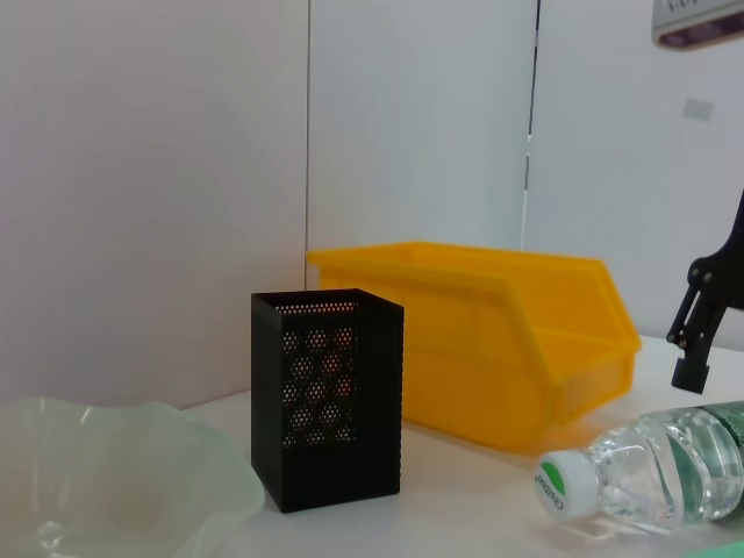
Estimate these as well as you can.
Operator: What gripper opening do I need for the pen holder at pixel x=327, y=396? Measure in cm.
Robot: 9.0 cm
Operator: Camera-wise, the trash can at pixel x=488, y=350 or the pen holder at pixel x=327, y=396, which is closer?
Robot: the pen holder
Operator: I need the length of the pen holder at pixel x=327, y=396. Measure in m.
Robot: 0.127 m
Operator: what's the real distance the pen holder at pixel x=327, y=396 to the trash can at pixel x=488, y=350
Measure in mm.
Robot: 125 mm
